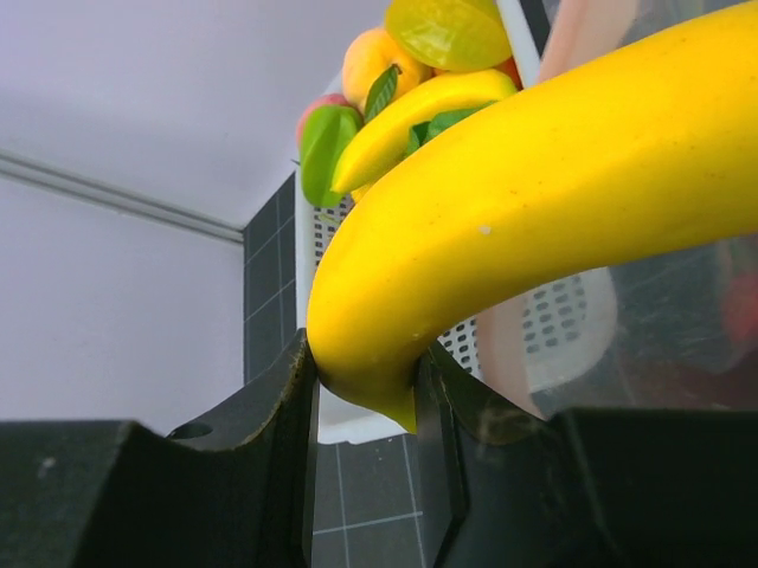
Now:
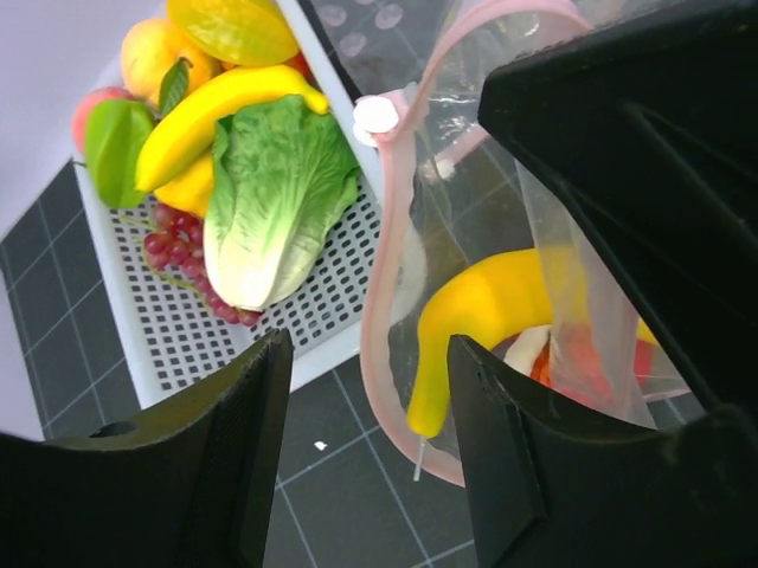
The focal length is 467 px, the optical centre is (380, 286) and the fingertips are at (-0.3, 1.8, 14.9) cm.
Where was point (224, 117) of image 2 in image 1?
[420, 124]
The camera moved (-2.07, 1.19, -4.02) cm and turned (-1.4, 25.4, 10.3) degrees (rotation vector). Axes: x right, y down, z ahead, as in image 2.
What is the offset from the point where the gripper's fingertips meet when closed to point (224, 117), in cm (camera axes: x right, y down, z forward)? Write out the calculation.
Same point in image 1: (420, 124)
Lens distortion: small
Corrected for the turn = (420, 124) rotated by (1.4, -25.4, -10.3) degrees = (171, 113)
Disparity in x = 171 - 224 = -53 px
Pixels from centre = 171 - 380 = -209 px
Depth = (focal length * move right - pixels from centre * move ahead) / disparity = (467 * (-2.07) - (-209) * (-4.02)) / (-53) = (-966.69 - 840.18) / (-53) = -1806.87 / (-53) = 34.1 cm
Right of the camera = (x - centre x) * depth / focal length = (224 - 380) * 34.1 / 467 = -11.4 cm
Down from the camera = (y - centre y) * depth / focal length = (117 - 286) * 34.1 / 467 = -12.3 cm
Offset = (right, down, depth) - fingertips = (-11.4, -12.3, 34.1) - (-0.3, 1.8, 14.9) = (-11.1, -14.1, 19.2) cm
Is that point where the fingertips would close? no
